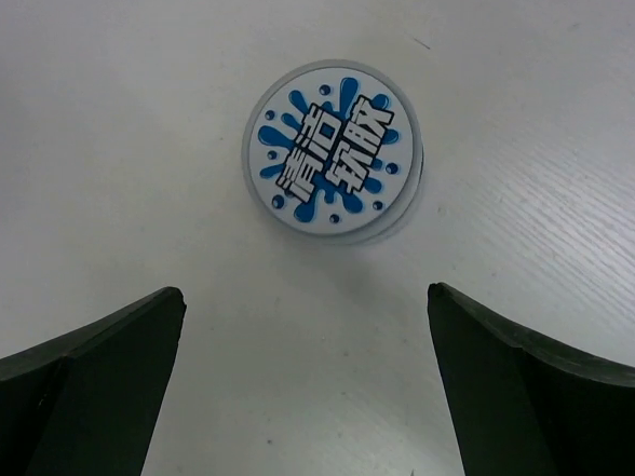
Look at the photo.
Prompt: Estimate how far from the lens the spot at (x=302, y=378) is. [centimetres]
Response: 21.9 cm.

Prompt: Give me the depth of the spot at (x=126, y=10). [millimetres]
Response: 248 mm.

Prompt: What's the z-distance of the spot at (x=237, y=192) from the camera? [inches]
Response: 9.0 in.

